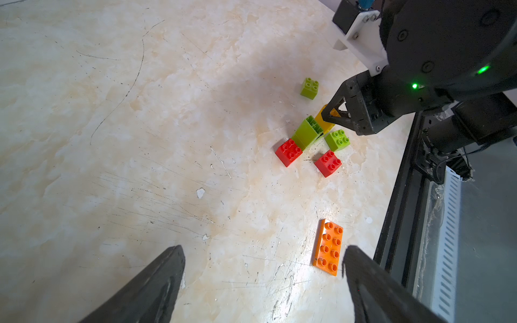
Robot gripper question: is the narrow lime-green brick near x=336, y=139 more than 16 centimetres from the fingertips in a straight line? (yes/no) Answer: yes
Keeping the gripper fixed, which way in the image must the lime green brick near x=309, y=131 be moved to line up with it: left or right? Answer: left
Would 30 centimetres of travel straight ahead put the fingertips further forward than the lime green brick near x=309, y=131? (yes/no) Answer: yes
